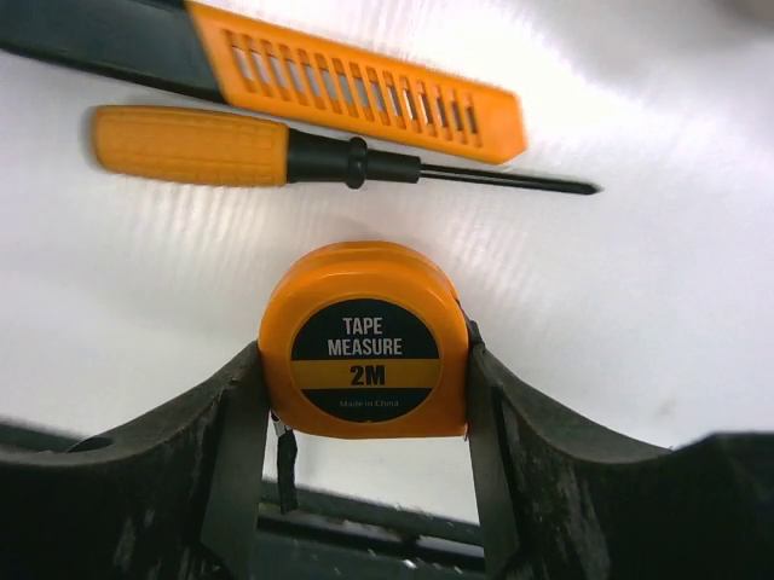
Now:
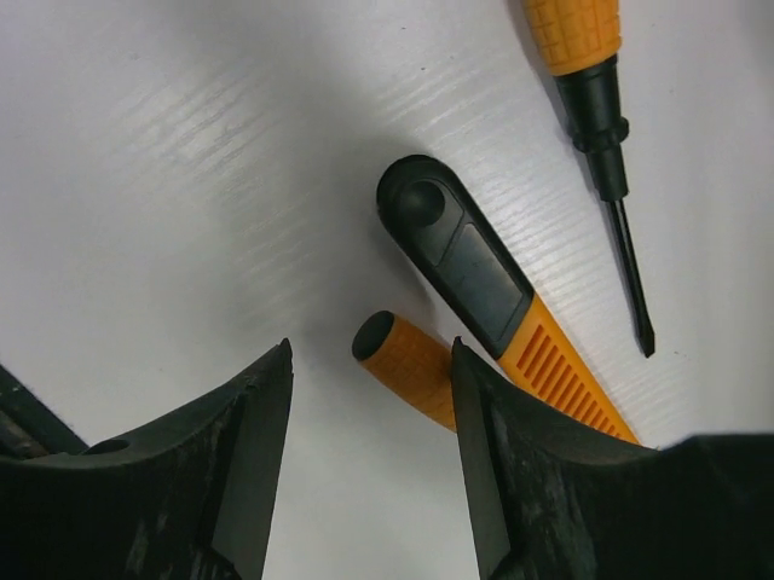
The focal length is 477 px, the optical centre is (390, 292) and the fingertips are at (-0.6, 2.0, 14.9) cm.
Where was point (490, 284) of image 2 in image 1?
[137, 30]
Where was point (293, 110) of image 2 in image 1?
out of view
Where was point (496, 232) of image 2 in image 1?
out of view
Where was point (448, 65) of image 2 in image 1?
out of view
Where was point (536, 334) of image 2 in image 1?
[229, 43]
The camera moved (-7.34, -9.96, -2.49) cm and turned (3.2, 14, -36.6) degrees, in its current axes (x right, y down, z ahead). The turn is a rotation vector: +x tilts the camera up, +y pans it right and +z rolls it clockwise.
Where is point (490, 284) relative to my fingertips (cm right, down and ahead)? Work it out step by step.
Match in image 1: (137, 30)
Lens distortion: small
Without the rotation = (137, 30) rotated by (-3.2, -14, 36.6) degrees = (219, -109)
Disparity in y = -109 - 284 = -393 px
Pixels from centre = -109 - 292 = -401 px
Depth = (focal length * move down - pixels from centre * move ahead) / disparity = (477 * (-9.96) - (-401) * (-2.49)) / (-393) = (-4750.92 - 998.49) / (-393) = -5749.41 / (-393) = 14.6 cm
Right of the camera = (x - centre x) * depth / focal length = (490 - 390) * 14.6 / 477 = 3.1 cm
Down from the camera = (y - centre y) * depth / focal length = (284 - 292) * 14.6 / 477 = -0.2 cm
From the fingertips = (right, down, depth) - fingertips = (3.1, -0.2, 14.6) - (-0.6, 2.0, 14.9) = (3.7, -2.2, -0.3) cm
Between the fingers? maybe
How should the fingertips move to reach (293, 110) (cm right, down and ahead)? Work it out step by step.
Match in image 1: out of view, so can't triangulate
Estimated depth: about 13.7 cm
Right of the camera = (x - centre x) * depth / focal length = (293 - 390) * 13.7 / 477 = -2.8 cm
Down from the camera = (y - centre y) * depth / focal length = (110 - 292) * 13.7 / 477 = -5.2 cm
From the fingertips = (right, down, depth) - fingertips = (-2.8, -5.2, 13.7) - (-0.6, 2.0, 14.9) = (-2.2, -7.2, -1.2) cm
Between the fingers? no
